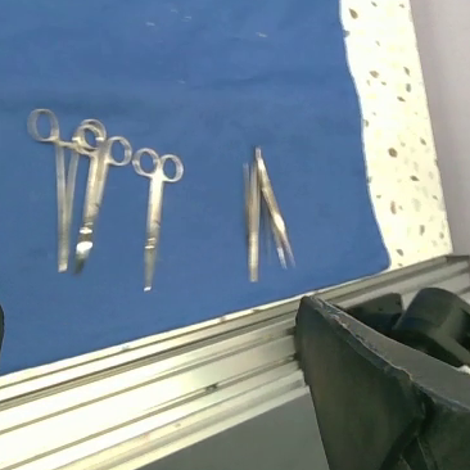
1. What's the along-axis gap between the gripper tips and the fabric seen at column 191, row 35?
roughly 42.2 centimetres
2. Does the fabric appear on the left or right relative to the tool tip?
right
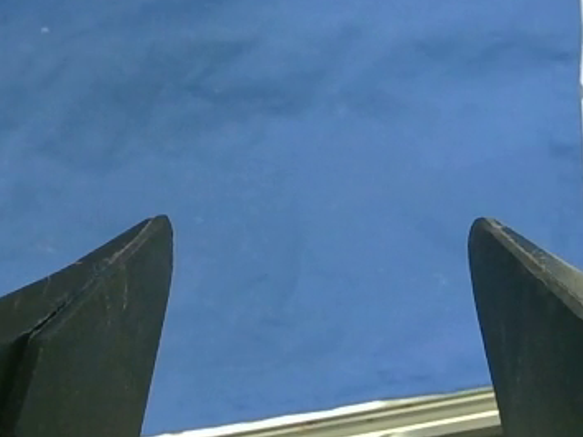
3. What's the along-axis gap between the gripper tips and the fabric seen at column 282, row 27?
roughly 19.6 centimetres
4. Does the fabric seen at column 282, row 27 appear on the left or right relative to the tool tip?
left
